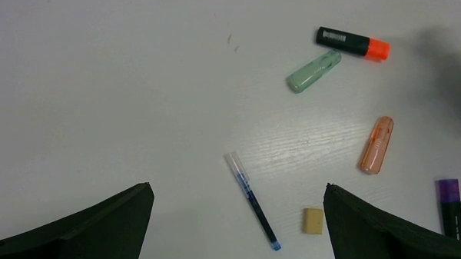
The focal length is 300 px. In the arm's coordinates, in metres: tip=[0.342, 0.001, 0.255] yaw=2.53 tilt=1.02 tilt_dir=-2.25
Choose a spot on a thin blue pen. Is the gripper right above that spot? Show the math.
Thin blue pen: at (233, 160)
Spot straight below the gripper: (221, 195)
Offset right in the picture ~ 0.016 m
Offset up in the picture ~ 0.045 m
Picture right, in the arm's axes = (cos(yaw), sin(yaw)) = (cos(2.53), sin(2.53)) = (-0.819, 0.574)
Picture up, in the arm's axes = (-sin(yaw), cos(yaw)) = (-0.574, -0.819)
Move = offset right * picture right + offset up * picture up = 0.016 * (-0.819, 0.574) + 0.045 * (-0.574, -0.819) = (-0.039, -0.028) m
Target = tip + move = (0.342, 0.001) + (-0.039, -0.028) = (0.303, -0.027) m
Distance to move = sqrt((-0.039)**2 + (-0.028)**2) = 0.048 m
Lined up (within 0.02 m)? 0.048 >= 0.02, so no
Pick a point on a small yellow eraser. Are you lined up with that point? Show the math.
Small yellow eraser: at (313, 216)
Spot straight below the gripper: (221, 195)
Offset right in the picture ~ 0.121 m
Offset up in the picture ~ -0.028 m
Picture right, in the arm's axes = (cos(yaw), sin(yaw)) = (cos(2.53), sin(2.53)) = (-0.819, 0.574)
Picture up, in the arm's axes = (-sin(yaw), cos(yaw)) = (-0.574, -0.819)
Move = offset right * picture right + offset up * picture up = 0.121 * (-0.819, 0.574) + (-0.028) * (-0.574, -0.819) = (-0.083, 0.092) m
Target = tip + move = (0.342, 0.001) + (-0.083, 0.092) = (0.259, 0.093) m
Distance to move = sqrt((-0.083)**2 + 0.092**2) = 0.124 m
Lined up (within 0.02 m)? 0.124 >= 0.02, so no
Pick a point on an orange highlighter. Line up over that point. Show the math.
Orange highlighter: at (373, 158)
Spot straight below the gripper: (221, 195)
Offset right in the picture ~ 0.208 m
Offset up in the picture ~ 0.048 m
Picture right, in the arm's axes = (cos(yaw), sin(yaw)) = (cos(2.53), sin(2.53)) = (-0.819, 0.574)
Picture up, in the arm's axes = (-sin(yaw), cos(yaw)) = (-0.574, -0.819)
Move = offset right * picture right + offset up * picture up = 0.208 * (-0.819, 0.574) + 0.048 * (-0.574, -0.819) = (-0.198, 0.080) m
Target = tip + move = (0.342, 0.001) + (-0.198, 0.080) = (0.144, 0.081) m
Distance to move = sqrt((-0.198)**2 + 0.080**2) = 0.214 m
Already lined up (within 0.02 m)? 0.214 >= 0.02, so no
